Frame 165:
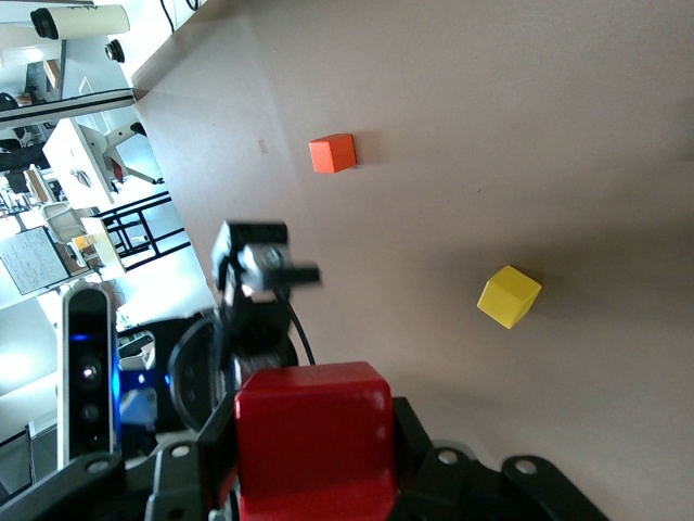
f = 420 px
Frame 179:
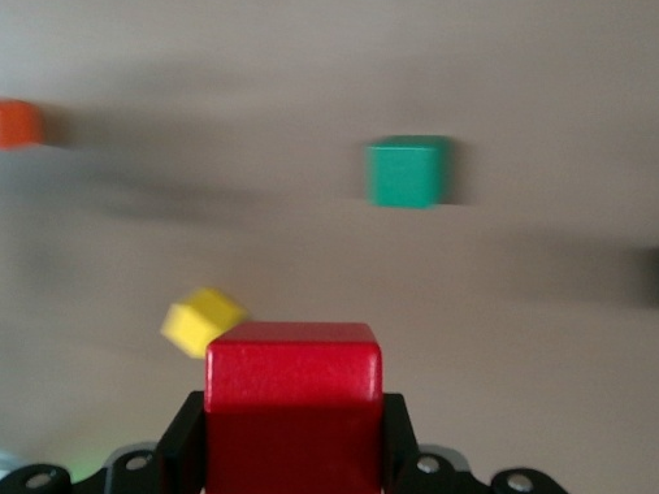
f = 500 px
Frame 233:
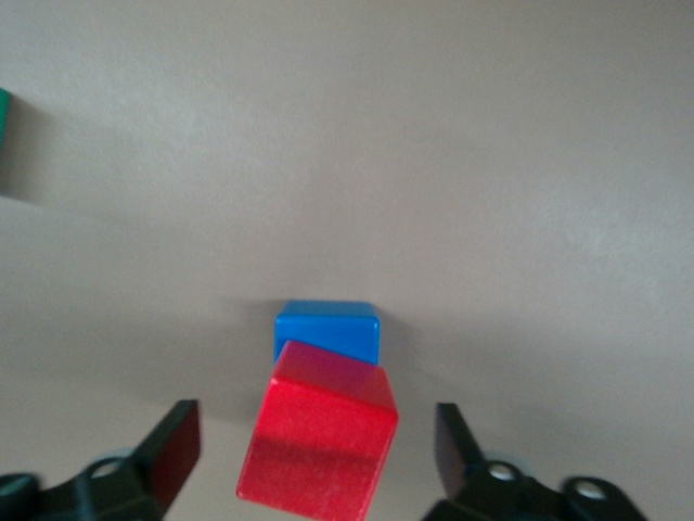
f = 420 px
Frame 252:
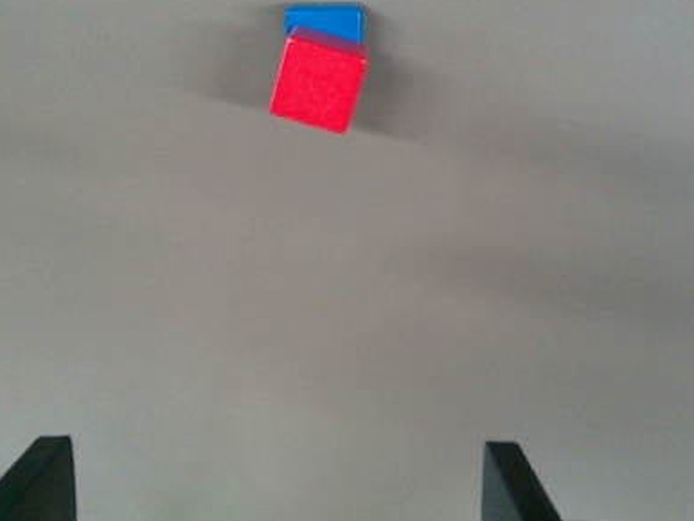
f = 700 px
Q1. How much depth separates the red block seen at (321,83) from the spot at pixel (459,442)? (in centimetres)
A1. 22.8 cm

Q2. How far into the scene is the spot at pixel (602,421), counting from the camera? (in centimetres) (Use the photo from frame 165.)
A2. 53.0 cm

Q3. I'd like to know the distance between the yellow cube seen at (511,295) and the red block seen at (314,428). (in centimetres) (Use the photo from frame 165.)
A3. 42.0 cm

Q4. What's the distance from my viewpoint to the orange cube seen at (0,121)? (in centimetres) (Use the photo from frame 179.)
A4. 56.5 cm

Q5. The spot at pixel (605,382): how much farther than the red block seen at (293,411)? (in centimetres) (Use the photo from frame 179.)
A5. 27.9 cm

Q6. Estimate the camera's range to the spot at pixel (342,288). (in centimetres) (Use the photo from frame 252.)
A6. 57.8 cm

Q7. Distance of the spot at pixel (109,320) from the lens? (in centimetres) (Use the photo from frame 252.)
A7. 59.9 cm

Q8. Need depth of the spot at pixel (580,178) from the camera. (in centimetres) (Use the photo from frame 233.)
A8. 24.5 cm

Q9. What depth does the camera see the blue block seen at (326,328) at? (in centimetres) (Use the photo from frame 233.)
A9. 19.9 cm

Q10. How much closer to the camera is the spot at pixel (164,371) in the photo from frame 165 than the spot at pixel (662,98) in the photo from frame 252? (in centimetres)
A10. 24.3 cm

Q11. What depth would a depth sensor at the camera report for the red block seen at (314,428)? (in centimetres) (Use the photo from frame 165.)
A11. 13.3 cm

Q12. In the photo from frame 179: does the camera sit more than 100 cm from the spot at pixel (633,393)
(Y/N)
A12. N

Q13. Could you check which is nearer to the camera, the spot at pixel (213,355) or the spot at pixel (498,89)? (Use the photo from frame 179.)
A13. The spot at pixel (213,355)

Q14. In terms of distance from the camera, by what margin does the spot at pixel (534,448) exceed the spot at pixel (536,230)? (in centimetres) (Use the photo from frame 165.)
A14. 15.0 cm

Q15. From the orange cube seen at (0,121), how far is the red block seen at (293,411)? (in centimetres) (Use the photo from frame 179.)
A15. 59.0 cm

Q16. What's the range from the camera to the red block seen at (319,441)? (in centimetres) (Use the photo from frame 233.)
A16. 15.1 cm

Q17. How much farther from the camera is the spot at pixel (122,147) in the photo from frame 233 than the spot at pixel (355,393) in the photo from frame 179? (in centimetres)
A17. 9.7 cm

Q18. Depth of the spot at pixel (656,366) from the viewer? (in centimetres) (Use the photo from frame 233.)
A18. 25.5 cm

